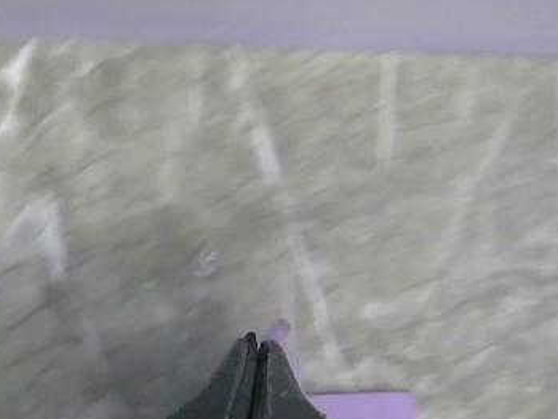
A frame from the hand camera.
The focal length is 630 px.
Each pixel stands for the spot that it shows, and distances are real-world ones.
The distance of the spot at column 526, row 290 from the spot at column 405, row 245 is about 3.7 inches.
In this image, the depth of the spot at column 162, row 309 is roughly 9.6 inches.
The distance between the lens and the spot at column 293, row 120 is 11.6 inches.
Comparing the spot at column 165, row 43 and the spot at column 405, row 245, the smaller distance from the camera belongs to the spot at column 165, row 43.
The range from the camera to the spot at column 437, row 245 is 12.8 inches.
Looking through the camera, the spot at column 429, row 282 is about 12.5 inches away.
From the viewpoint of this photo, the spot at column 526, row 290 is 13.9 inches away.
